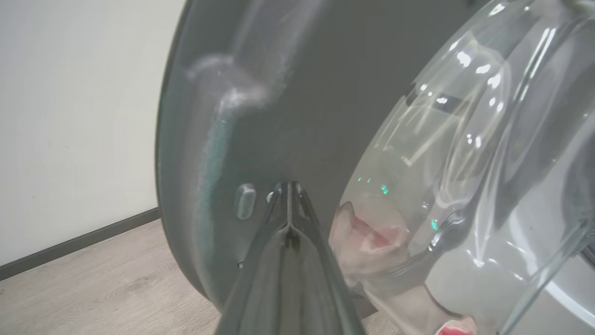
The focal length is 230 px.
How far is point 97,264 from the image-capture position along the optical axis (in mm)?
600

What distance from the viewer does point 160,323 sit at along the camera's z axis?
511 mm

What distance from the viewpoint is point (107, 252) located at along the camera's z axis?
632 millimetres

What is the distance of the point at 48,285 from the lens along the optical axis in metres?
0.51

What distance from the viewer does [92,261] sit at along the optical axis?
1.972 ft

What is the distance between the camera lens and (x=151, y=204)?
0.63 metres

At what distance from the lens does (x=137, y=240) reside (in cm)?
67.8

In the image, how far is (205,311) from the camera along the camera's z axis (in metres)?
0.54

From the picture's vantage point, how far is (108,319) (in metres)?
0.50

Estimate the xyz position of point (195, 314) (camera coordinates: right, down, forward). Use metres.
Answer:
(-0.242, 0.369, 0.537)

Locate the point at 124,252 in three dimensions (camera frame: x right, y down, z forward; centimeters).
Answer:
(-49.3, 26.5, 64.2)

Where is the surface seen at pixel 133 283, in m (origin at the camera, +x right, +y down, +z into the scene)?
(-0.421, 0.319, 0.576)
